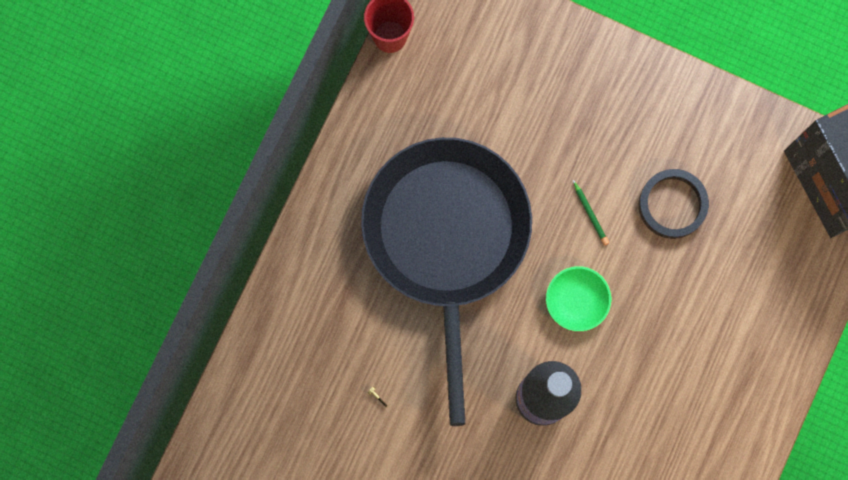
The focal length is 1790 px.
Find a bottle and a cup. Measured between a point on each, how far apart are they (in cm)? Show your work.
Bottle: at (548, 393), depth: about 225.6 cm
Cup: at (389, 23), depth: about 259.3 cm
Offset across the image: about 54.7 cm
Depth offset = 259.3 - 225.6 = 33.7 cm
Distance = sqrt(offset across the image^2 + depth offset^2) = sqrt(54.7^2 + 33.7^2) = 64.2 cm
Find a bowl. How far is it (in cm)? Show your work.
Location: (578, 298)
Opposite edges: (556, 275), (601, 321)
Apparent size = sqrt((601 - 556)^2 + (321 - 275)^2) = 64 px
True size: about 9.1 cm
Distance from the camera = focal length * true size / apparent size = 1790 * 9.1 / 64 = 254.5 cm
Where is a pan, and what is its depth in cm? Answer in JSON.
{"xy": [447, 232], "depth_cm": 254.8}
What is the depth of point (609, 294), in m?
2.514
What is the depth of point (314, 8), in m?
3.405
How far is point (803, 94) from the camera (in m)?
3.386
